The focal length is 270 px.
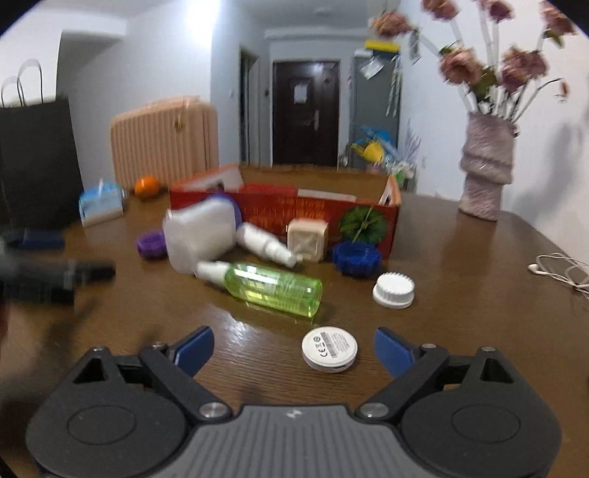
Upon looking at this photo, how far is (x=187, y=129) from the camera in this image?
1.829ft

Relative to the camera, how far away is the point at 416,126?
6.127ft

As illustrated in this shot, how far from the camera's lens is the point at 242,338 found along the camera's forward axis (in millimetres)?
209

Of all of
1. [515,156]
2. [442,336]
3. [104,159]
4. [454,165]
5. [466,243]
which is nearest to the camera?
[442,336]

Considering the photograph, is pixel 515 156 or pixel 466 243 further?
pixel 515 156

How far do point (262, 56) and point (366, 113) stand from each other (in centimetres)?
232.1

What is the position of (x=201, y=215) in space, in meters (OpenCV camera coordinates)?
(-0.105, -0.055, 0.288)

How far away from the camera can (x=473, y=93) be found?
15.65 inches

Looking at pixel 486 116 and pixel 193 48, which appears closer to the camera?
pixel 486 116

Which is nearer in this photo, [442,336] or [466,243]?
[442,336]

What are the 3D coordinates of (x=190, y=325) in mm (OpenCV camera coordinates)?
(-91, 52, 218)

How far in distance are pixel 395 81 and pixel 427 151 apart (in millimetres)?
1427

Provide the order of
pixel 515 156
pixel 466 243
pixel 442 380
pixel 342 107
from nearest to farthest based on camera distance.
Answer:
1. pixel 442 380
2. pixel 466 243
3. pixel 515 156
4. pixel 342 107

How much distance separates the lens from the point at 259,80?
3.579 meters

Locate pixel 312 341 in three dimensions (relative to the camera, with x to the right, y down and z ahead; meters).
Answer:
(0.012, 0.056, 0.195)

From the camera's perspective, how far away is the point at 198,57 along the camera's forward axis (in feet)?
6.998

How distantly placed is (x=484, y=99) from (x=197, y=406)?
65.1cm

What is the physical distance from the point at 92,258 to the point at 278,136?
4.763 m

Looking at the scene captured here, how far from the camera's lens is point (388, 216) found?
0.986ft

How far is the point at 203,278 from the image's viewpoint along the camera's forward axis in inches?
10.43

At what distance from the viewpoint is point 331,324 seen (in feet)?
0.742

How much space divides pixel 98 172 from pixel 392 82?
3.943 metres

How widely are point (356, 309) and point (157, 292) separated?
20.2 centimetres
